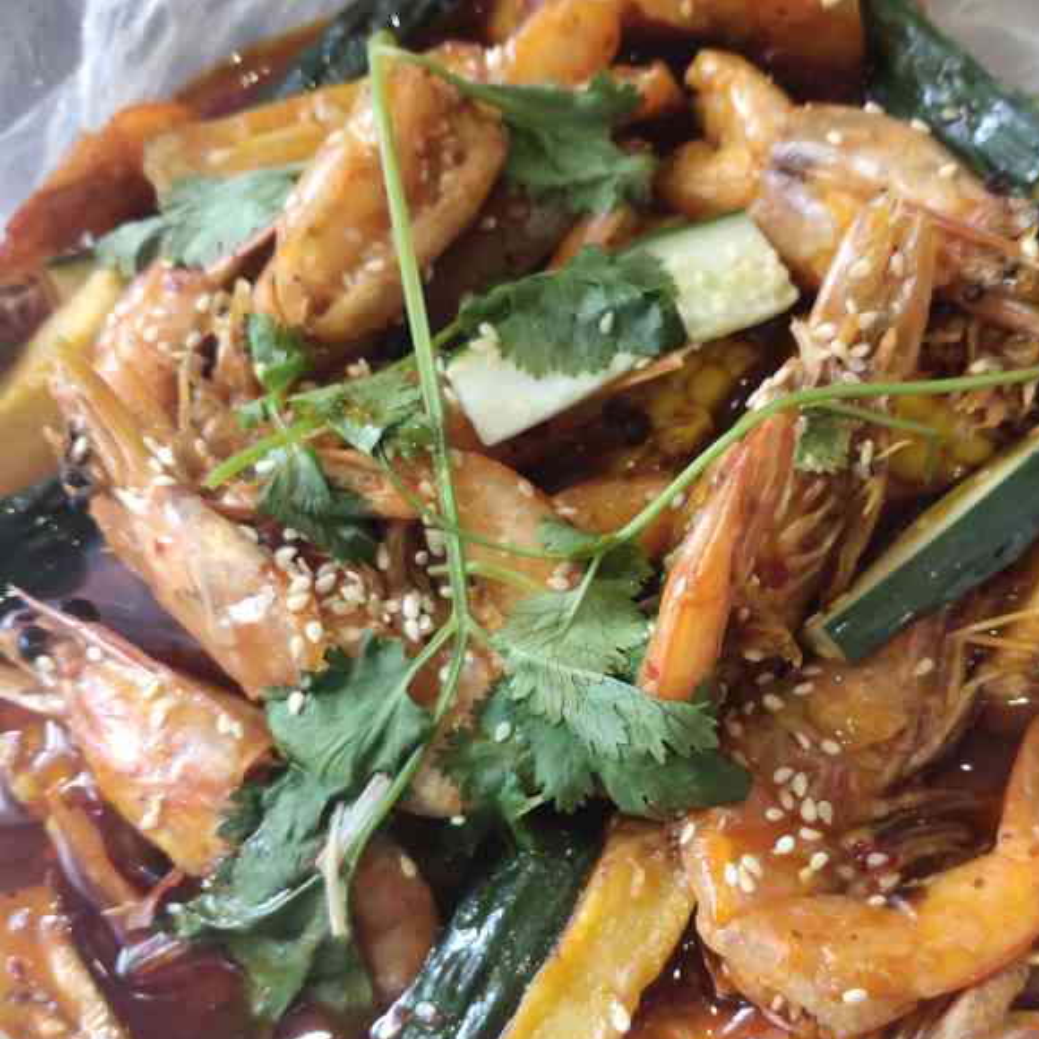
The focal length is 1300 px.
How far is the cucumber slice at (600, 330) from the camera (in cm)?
21.5
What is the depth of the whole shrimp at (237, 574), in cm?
20.8
